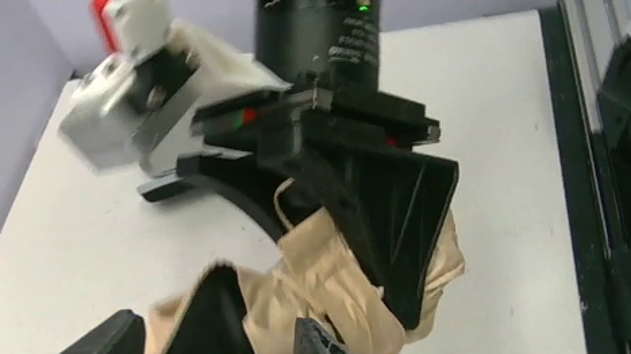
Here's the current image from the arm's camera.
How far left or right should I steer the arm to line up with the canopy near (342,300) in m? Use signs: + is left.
-0.049
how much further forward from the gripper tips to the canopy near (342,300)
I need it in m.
0.062
